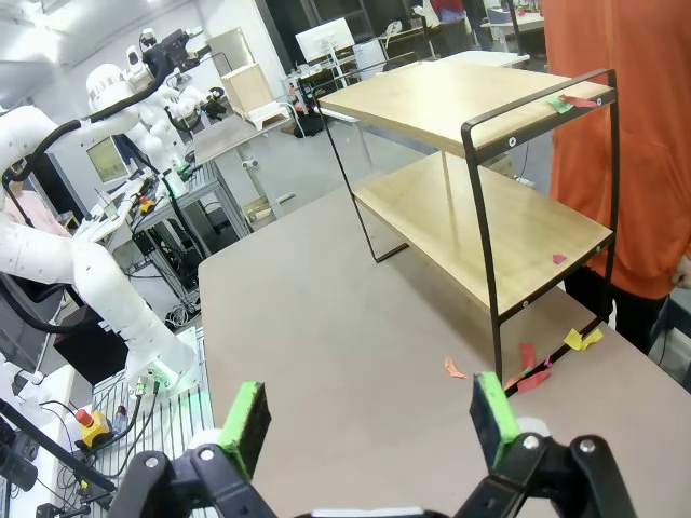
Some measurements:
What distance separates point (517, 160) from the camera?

It's roughly 103.1 inches from the lens.

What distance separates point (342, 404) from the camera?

It's roughly 21.6 inches from the lens.

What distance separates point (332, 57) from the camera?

It's roughly 179.9 inches from the lens.

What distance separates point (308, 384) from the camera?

It's roughly 23.6 inches from the lens.

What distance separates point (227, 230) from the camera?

It's roughly 120.1 inches from the lens.

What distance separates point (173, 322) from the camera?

It's roughly 95.7 inches from the lens.

